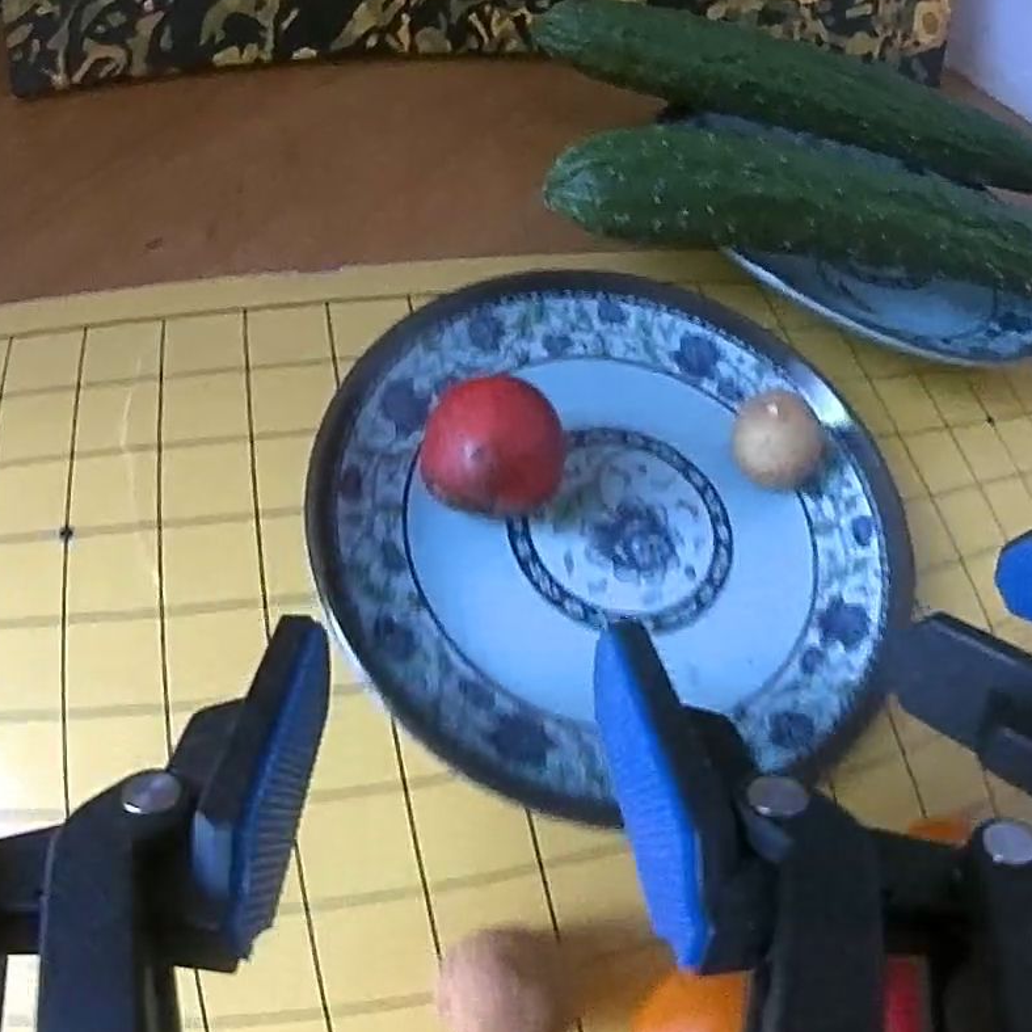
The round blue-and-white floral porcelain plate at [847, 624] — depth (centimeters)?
Approximately 17.3 cm.
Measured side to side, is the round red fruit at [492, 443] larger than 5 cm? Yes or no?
no
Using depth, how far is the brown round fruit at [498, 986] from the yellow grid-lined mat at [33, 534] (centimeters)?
Roughly 14.2 cm.
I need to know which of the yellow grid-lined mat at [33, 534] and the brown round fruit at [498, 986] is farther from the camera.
The yellow grid-lined mat is further away.
